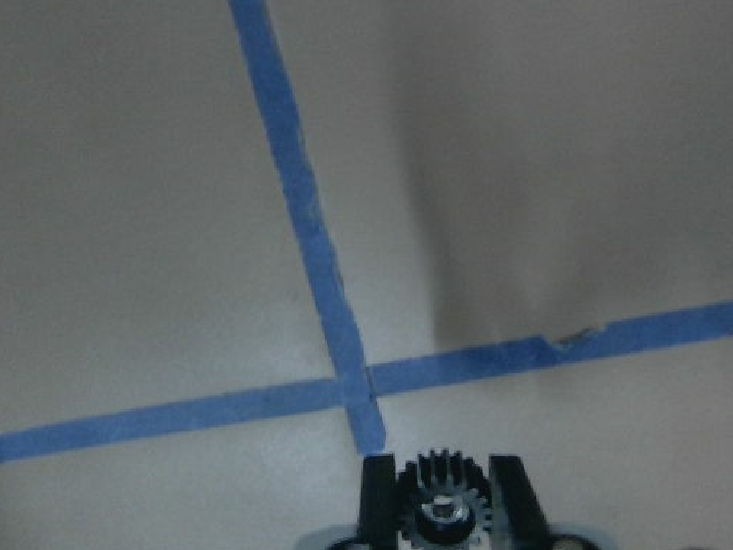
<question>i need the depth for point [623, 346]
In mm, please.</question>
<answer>179mm</answer>
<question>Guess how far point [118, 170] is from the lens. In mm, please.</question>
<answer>189mm</answer>
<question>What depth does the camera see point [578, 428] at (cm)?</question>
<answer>18.8cm</answer>
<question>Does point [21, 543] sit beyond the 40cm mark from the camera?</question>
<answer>no</answer>
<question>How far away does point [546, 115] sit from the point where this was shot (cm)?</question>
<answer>16.5cm</answer>
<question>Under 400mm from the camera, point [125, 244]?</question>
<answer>yes</answer>
